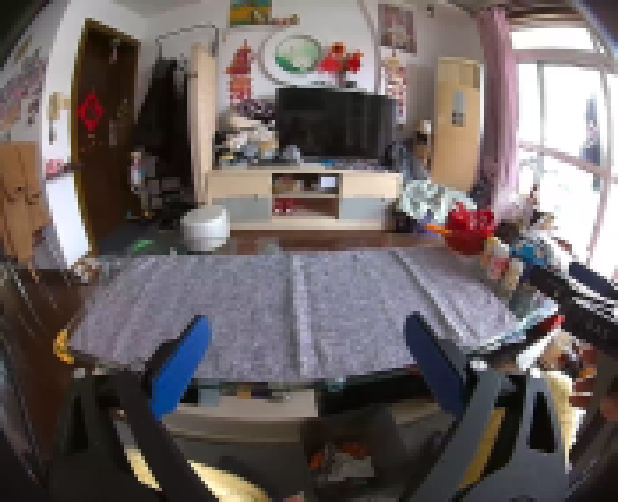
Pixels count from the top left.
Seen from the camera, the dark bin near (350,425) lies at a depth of 0.4 metres.
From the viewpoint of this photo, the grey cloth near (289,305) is 0.5 metres away.
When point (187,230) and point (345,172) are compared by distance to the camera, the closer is point (187,230).
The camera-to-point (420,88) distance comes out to 1.8 metres.
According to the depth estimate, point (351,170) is 1.7 metres from the camera.
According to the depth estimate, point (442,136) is 1.7 metres from the camera.
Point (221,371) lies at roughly 0.3 metres from the camera.
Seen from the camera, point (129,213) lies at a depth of 2.0 metres.
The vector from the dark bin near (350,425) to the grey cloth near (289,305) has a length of 0.3 metres.
